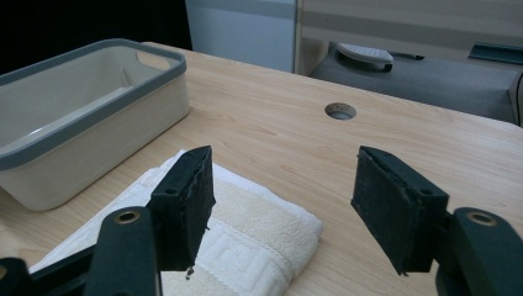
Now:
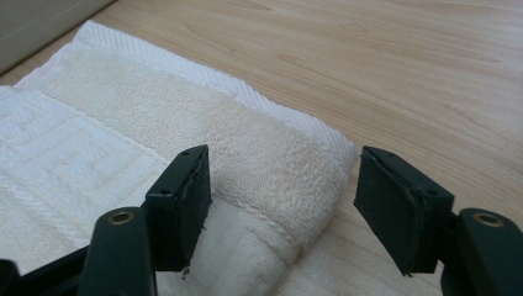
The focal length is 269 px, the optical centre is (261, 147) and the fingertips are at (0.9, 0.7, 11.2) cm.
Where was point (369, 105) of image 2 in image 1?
[333, 199]
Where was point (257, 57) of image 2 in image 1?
[268, 166]
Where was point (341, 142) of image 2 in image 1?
[314, 220]
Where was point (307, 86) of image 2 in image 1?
[298, 186]
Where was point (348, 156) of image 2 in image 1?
[318, 227]
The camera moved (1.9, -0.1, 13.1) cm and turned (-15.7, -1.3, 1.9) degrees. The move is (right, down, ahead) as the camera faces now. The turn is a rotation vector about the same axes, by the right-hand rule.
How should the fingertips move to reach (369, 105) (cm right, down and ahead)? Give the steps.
Same point in image 1: (333, 199)
Lens distortion: small
Without the rotation = (333, 199) rotated by (15.7, 1.3, -1.9) degrees = (339, 122)
Disparity in x = 339 - 369 = -30 px
Pixels from centre = 339 - 261 = 78 px
Depth = (focal length * move right - pixels from centre * move ahead) / disparity = (269 * 1.9 - 78 * 13.1) / (-30) = (511.1 - 1021.8) / (-30) = -510.7 / (-30) = 17.0 cm
Right of the camera = (x - centre x) * depth / focal length = (369 - 261) * 17.0 / 269 = 6.8 cm
Down from the camera = (y - centre y) * depth / focal length = (105 - 147) * 17.0 / 269 = -2.7 cm
From the fingertips = (right, down, depth) - fingertips = (6.8, -2.7, 17.0) - (0.9, 0.7, 11.2) = (5.9, -3.4, 5.8) cm
Between the fingers? no
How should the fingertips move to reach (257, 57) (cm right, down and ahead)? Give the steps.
Same point in image 1: (268, 166)
Lens distortion: small
Without the rotation = (268, 166) rotated by (15.7, 1.3, -1.9) degrees = (274, 91)
Disparity in y = 91 - 57 = 34 px
Pixels from centre = 91 - 147 = -56 px
Depth = (focal length * move down - pixels from centre * move ahead) / disparity = (269 * (-0.1) - (-56) * 13.1) / 34 = (-26.9 - (-733.6)) / 34 = 706.7 / 34 = 20.8 cm
Right of the camera = (x - centre x) * depth / focal length = (257 - 261) * 20.8 / 269 = -0.3 cm
Down from the camera = (y - centre y) * depth / focal length = (57 - 147) * 20.8 / 269 = -7.0 cm
From the fingertips = (right, down, depth) - fingertips = (-0.3, -7.0, 20.8) - (0.9, 0.7, 11.2) = (-1.2, -7.7, 9.6) cm
Between the fingers? no
